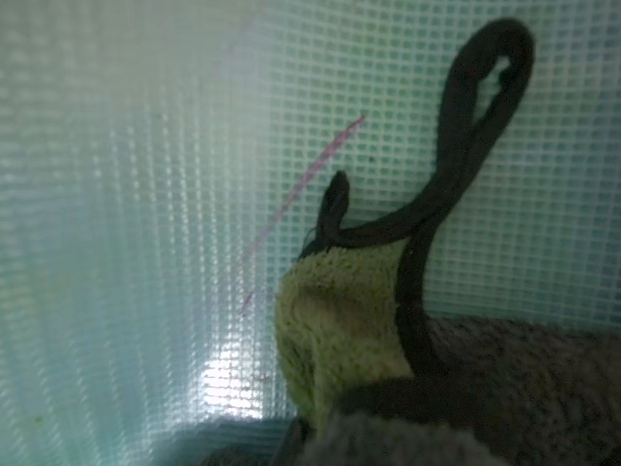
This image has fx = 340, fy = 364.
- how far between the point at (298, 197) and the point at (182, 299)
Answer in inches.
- Roughly 1.8 inches
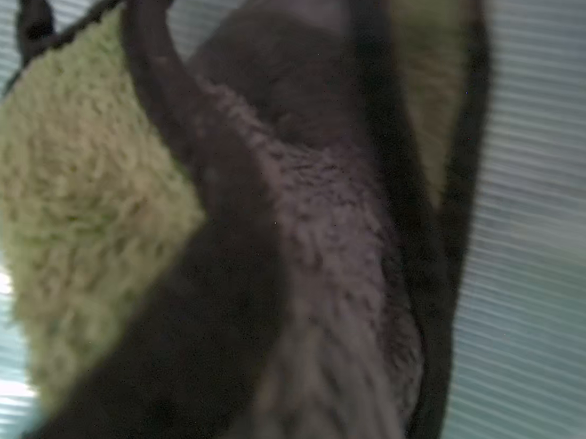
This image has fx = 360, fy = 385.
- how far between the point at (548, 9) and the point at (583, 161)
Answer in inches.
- Roughly 1.4 inches
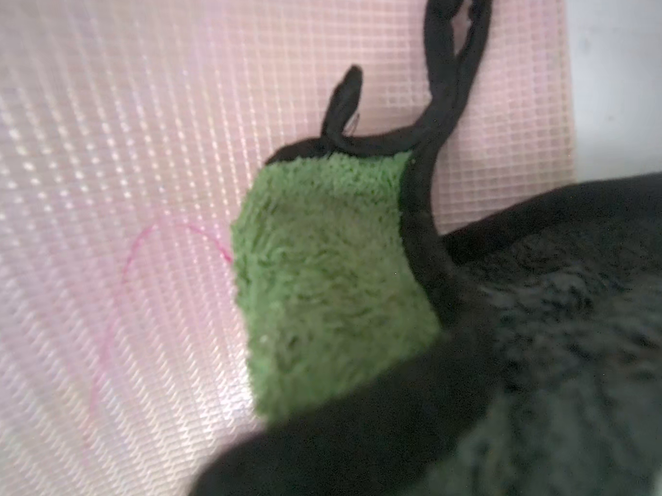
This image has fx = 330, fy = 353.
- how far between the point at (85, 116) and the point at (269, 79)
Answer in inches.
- Roughly 2.1 inches
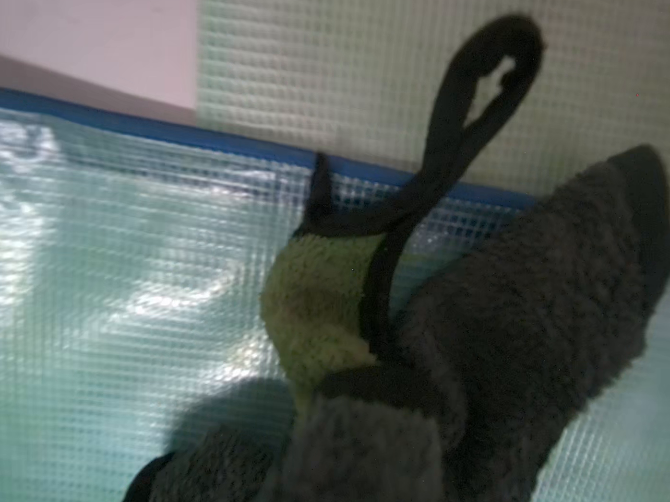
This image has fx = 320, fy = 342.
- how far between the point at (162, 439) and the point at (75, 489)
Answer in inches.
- Roughly 1.5 inches
